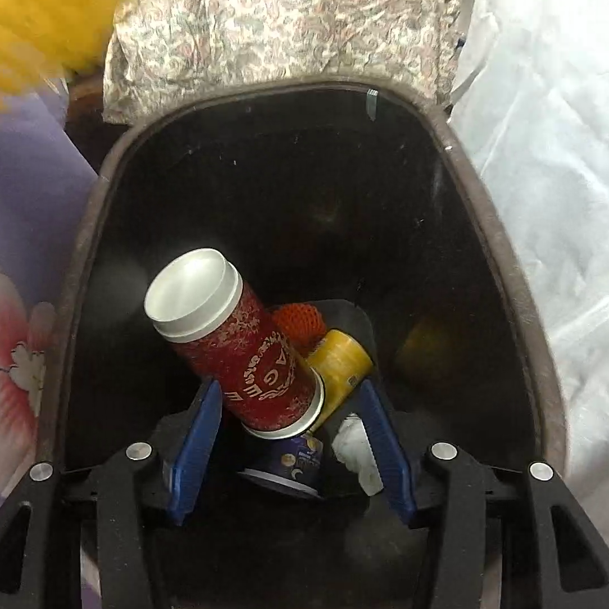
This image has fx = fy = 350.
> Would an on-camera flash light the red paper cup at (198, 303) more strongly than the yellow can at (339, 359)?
yes
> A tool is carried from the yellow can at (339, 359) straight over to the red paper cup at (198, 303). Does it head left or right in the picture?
left
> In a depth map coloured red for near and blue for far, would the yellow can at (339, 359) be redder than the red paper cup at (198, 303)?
no
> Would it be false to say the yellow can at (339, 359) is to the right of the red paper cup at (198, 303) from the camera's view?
no
